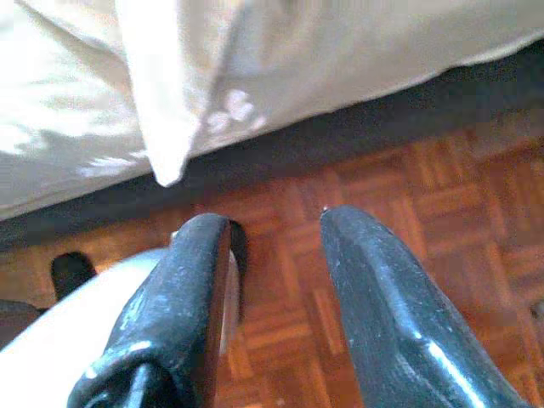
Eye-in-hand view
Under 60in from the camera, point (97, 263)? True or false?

True

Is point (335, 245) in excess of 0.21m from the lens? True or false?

False

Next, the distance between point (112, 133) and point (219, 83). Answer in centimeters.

11.1cm

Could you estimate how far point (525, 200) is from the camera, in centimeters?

66.1cm

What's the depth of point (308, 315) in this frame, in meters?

0.675m

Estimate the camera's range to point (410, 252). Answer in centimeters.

7.0cm

